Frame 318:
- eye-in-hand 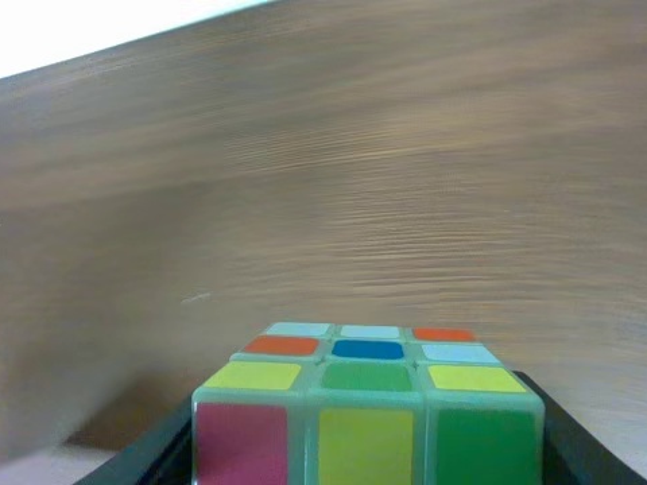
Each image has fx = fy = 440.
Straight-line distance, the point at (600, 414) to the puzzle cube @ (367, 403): 9.5 inches.
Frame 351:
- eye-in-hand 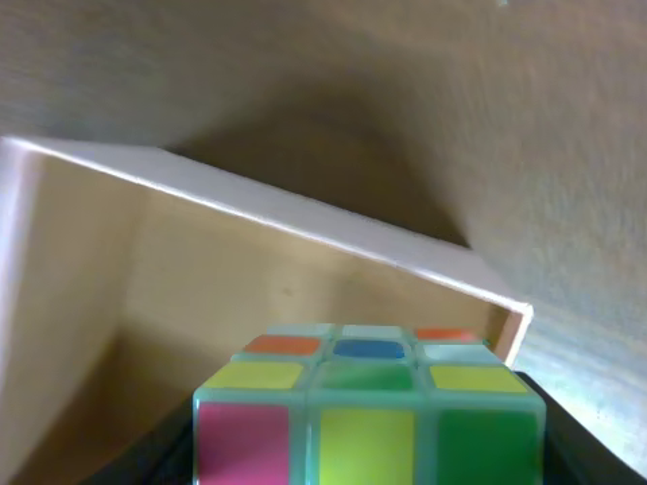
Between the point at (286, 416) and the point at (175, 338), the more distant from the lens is the point at (175, 338).
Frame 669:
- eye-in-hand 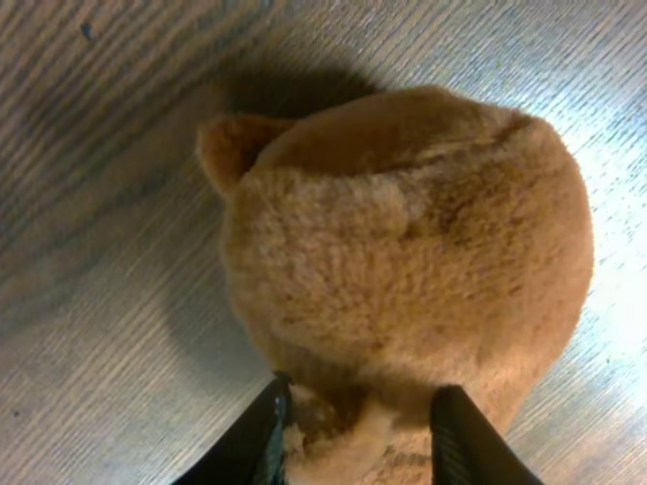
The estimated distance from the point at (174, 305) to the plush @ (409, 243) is 3.8 inches.
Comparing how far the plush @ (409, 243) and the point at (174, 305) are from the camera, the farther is the point at (174, 305).
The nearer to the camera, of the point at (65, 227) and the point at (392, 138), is the point at (392, 138).
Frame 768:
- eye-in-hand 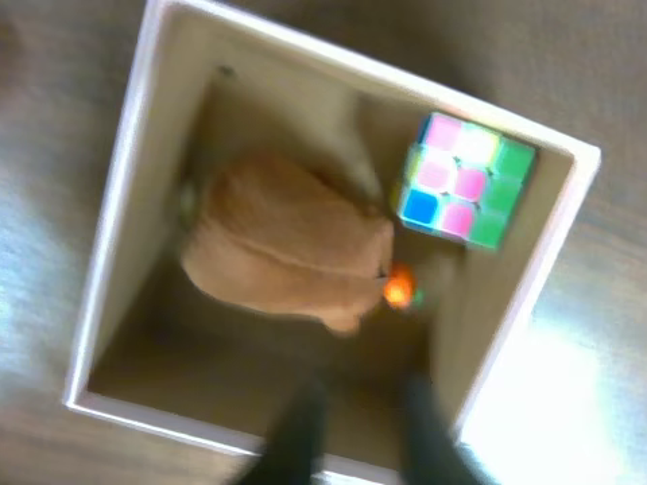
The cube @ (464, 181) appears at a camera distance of 8.8 inches.
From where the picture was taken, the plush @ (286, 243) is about 8.3 inches away.
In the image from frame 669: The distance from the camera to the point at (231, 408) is 6.6 inches.
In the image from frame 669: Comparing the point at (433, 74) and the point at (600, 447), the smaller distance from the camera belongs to the point at (433, 74).
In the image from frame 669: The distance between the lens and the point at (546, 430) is 7.8 inches.
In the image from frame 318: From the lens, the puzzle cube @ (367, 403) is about 2.7 inches away.
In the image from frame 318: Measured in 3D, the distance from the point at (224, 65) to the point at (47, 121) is 8.6 inches.
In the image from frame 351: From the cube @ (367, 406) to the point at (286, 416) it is 0.5 inches.
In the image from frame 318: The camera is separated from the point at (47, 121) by 18.3 inches.
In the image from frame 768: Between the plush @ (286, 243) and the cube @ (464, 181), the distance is 3.8 inches.
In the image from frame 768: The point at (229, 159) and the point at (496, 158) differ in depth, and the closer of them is the point at (496, 158).
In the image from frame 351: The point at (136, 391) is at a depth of 10.9 inches.
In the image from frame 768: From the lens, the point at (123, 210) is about 7.6 inches away.
